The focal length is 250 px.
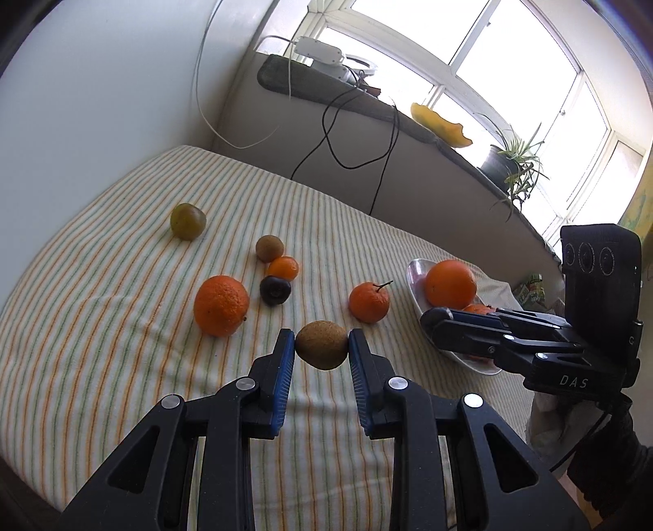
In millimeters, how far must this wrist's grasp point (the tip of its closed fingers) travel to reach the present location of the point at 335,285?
120

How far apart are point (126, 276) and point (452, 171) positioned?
2.180 feet

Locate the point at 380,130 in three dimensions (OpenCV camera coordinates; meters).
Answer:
(0.127, -0.306, 0.475)

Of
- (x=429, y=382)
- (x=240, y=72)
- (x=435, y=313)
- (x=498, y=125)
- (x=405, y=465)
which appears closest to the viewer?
(x=405, y=465)

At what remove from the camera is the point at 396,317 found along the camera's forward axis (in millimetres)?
253

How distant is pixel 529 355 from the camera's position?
93mm

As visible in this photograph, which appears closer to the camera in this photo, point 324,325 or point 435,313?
point 324,325

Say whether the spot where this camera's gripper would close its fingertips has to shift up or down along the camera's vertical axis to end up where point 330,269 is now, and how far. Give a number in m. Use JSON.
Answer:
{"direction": "up", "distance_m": 0.037}

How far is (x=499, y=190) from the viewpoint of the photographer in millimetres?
555

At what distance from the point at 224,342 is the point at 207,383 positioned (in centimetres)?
3.3

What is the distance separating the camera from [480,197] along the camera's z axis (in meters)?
0.576

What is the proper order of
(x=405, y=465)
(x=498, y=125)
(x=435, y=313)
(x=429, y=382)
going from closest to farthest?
(x=405, y=465) < (x=435, y=313) < (x=429, y=382) < (x=498, y=125)

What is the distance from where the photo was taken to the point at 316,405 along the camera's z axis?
145 millimetres

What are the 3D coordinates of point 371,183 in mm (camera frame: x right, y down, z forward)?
(119, -210, 566)

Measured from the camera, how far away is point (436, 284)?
0.268 meters

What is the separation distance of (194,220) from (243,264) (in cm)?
5.9

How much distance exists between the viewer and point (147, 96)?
0.179m

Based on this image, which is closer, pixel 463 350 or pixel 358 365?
pixel 358 365

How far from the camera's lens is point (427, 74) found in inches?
34.93

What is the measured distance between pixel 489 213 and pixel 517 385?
1.719 feet

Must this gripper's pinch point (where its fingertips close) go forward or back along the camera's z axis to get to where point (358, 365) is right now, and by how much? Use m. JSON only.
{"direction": "back", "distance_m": 0.040}

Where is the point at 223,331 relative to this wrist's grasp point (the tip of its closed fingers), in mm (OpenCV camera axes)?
(-60, 1, 11)

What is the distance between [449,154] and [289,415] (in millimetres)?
624

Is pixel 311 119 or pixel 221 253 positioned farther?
pixel 311 119

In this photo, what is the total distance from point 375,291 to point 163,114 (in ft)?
1.127

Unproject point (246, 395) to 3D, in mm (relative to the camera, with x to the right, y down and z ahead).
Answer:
(-24, 40, 72)

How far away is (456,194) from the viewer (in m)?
0.576
